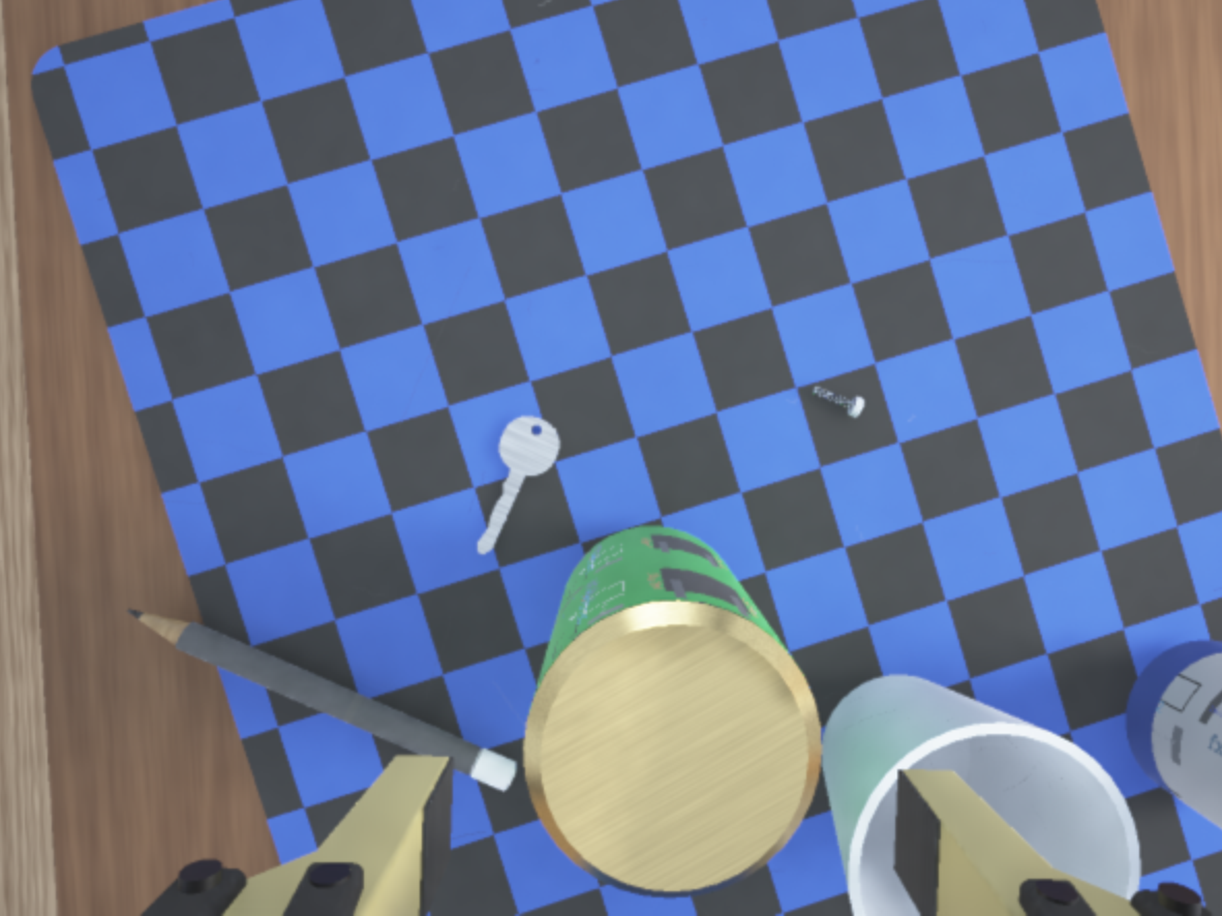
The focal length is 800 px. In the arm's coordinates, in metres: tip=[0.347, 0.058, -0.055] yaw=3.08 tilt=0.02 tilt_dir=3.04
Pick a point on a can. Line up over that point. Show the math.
Can: pixel (668, 722)
Going straight down, the gripper lands at: (662, 725)
Offset right in the picture: about 0.001 m
Offset up in the picture: about 0.000 m
Picture right, in the arm's axes = (cos(yaw), sin(yaw)) = (cos(3.08), sin(3.08)) = (-0.998, 0.062)
Picture up, in the arm's axes = (-sin(yaw), cos(yaw)) = (-0.062, -0.998)
Move = offset right * picture right + offset up * picture up = 0.001 * (-0.998, 0.062) + 0.000 * (-0.062, -0.998) = (-0.001, 0.000) m
Goal = tip + move = (0.347, 0.058) + (-0.001, 0.000) = (0.346, 0.058) m
Length of the move = sqrt((-0.001)^2 + 0.000^2) = 0.001 m
Lined up already (within 0.02 m)? 0.001 < 0.02, so yes
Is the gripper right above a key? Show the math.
Key: pixel (522, 464)
Going straight down, the gripper lands at: (662, 725)
Offset right in the picture: about -0.046 m
Offset up in the picture: about 0.046 m
Picture right, in the arm's axes = (cos(yaw), sin(yaw)) = (cos(3.08), sin(3.08)) = (-0.998, 0.062)
Picture up, in the arm's axes = (-sin(yaw), cos(yaw)) = (-0.062, -0.998)
Move = offset right * picture right + offset up * picture up = -0.046 * (-0.998, 0.062) + 0.046 * (-0.062, -0.998) = (0.043, -0.049) m
Goal = tip + move = (0.347, 0.058) + (0.043, -0.049) = (0.390, 0.009) m
Length of the move = sqrt(0.043^2 + (-0.049)^2) = 0.065 m
Lined up (within 0.02 m)? 0.065 >= 0.02, so no
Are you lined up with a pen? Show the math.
Pen: pixel (331, 699)
Going straight down, the gripper lands at: (662, 725)
Offset right in the picture: about -0.109 m
Offset up in the picture: about -0.038 m, after correcting for the viewing angle (in raw pixels, the point is above the landing spot)
Picture right, in the arm's axes = (cos(yaw), sin(yaw)) = (cos(3.08), sin(3.08)) = (-0.998, 0.062)
Picture up, in the arm's axes = (-sin(yaw), cos(yaw)) = (-0.062, -0.998)
Move = offset right * picture right + offset up * picture up = -0.109 * (-0.998, 0.062) + (-0.038) * (-0.062, -0.998) = (0.111, 0.031) m
Goal = tip + move = (0.347, 0.058) + (0.111, 0.031) = (0.458, 0.089) m
Length of the move = sqrt(0.111^2 + 0.031^2) = 0.115 m
Lined up (within 0.02 m)? 0.115 >= 0.02, so no
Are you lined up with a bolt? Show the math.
Bolt: pixel (848, 404)
Going straight down, the gripper lands at: (662, 725)
Offset right in the picture: about 0.073 m
Offset up in the picture: about 0.073 m
Picture right, in the arm's axes = (cos(yaw), sin(yaw)) = (cos(3.08), sin(3.08)) = (-0.998, 0.062)
Picture up, in the arm's axes = (-sin(yaw), cos(yaw)) = (-0.062, -0.998)
Move = offset right * picture right + offset up * picture up = 0.073 * (-0.998, 0.062) + 0.073 * (-0.062, -0.998) = (-0.077, -0.068) m
Goal = tip + move = (0.347, 0.058) + (-0.077, -0.068) = (0.270, -0.010) m
Length of the move = sqrt((-0.077)^2 + (-0.068)^2) = 0.103 m
Lined up (within 0.02 m)? 0.103 >= 0.02, so no
